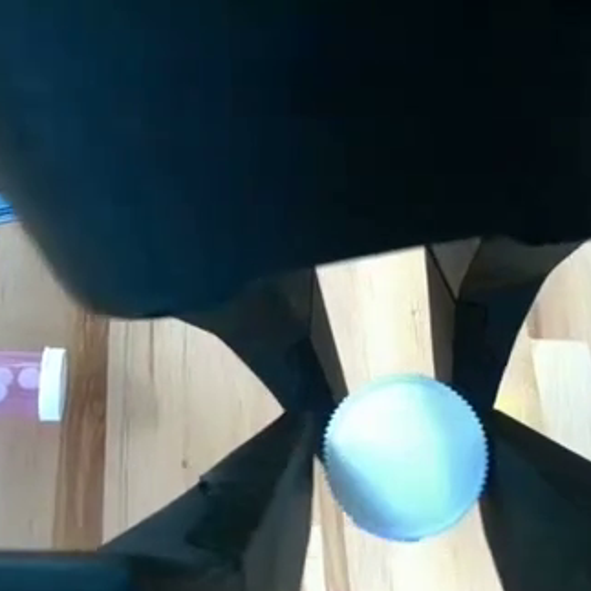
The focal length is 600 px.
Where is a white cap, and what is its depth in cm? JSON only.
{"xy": [405, 432], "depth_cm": 8.8}
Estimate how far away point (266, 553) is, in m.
0.064
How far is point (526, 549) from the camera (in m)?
0.083
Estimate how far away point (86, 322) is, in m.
0.245
